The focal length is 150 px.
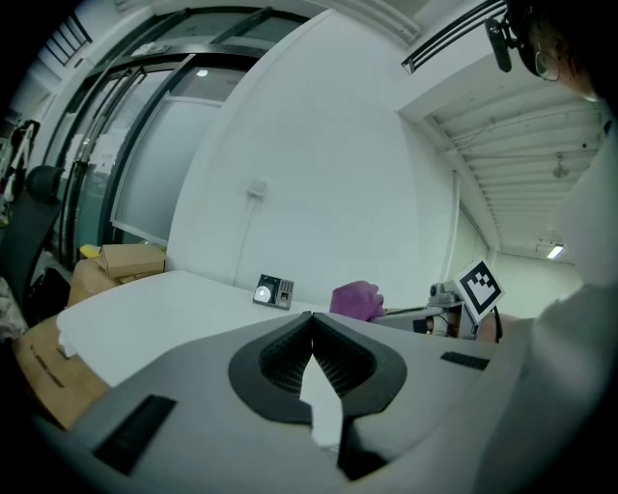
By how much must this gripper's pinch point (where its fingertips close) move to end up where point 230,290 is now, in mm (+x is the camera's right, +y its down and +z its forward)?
(-366, 147, 484)

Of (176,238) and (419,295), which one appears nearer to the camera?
(176,238)

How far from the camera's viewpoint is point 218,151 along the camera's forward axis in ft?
1.98

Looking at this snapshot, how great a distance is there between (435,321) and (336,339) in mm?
173

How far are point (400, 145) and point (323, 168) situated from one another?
80.4 cm

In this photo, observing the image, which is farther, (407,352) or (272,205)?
(272,205)

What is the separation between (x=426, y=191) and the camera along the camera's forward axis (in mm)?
1099

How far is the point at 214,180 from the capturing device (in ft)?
2.03

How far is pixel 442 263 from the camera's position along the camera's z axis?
52.08 inches

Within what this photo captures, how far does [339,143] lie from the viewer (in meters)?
0.80

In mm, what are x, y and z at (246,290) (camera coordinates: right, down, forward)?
(-303, 213, 650)

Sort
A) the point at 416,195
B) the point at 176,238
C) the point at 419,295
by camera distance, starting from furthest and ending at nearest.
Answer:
1. the point at 419,295
2. the point at 416,195
3. the point at 176,238

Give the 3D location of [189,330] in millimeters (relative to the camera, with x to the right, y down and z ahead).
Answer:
(-311, 218, 283)

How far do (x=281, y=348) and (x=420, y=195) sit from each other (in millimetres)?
1502

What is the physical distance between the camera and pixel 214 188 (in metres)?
0.62

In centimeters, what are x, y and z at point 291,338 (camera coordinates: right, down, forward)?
(-1.0, 5.1, 7.3)

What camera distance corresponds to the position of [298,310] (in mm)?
619

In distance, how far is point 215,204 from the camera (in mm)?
634

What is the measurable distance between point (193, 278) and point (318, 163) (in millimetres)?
889

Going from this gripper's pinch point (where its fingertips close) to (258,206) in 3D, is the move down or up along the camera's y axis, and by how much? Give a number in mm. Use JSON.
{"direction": "up", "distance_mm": 256}

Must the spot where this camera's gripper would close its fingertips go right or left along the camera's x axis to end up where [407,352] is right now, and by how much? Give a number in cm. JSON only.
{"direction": "right", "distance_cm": 3.7}

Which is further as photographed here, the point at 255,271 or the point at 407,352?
the point at 255,271

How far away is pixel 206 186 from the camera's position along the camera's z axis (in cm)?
60.5

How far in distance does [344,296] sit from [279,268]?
0.60 metres

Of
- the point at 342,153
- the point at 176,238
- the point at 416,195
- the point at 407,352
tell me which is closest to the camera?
the point at 407,352

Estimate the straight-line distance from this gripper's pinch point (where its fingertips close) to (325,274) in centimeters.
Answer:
75.4

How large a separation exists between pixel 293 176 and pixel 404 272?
1.11 metres
